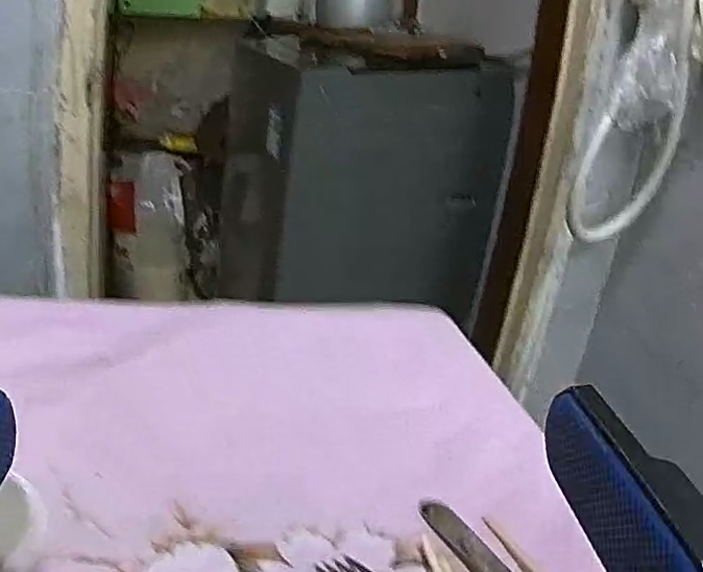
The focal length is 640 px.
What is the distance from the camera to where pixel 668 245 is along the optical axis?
0.886m

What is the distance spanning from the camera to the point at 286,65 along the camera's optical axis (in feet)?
3.805

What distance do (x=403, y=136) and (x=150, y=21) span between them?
106.4 cm

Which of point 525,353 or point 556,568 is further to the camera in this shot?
point 525,353

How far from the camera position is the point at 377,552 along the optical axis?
33.5 centimetres

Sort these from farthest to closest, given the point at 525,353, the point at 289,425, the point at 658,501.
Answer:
the point at 525,353, the point at 289,425, the point at 658,501

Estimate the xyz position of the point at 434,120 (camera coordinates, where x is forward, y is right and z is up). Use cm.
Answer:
(123.6, 16.8, 32.3)

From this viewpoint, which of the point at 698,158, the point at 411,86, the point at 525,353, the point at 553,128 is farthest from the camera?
the point at 411,86

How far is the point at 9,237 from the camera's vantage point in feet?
2.390

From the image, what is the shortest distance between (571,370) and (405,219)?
1.498ft

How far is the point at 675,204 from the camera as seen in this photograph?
865mm

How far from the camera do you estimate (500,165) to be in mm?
1346

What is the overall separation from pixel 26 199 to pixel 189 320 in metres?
0.365

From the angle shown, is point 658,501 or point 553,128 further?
point 553,128

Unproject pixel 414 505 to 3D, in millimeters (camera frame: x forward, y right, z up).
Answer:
(373, 40, -133)

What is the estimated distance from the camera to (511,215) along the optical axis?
1.077 meters

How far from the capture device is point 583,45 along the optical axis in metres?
0.862

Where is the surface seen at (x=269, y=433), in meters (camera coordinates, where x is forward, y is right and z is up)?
(0.410, -0.052, -0.097)

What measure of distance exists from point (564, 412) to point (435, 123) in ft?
3.916

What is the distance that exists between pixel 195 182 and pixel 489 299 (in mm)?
978

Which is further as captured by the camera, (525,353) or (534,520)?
(525,353)

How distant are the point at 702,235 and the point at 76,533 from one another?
0.851m

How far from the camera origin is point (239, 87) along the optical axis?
4.834ft
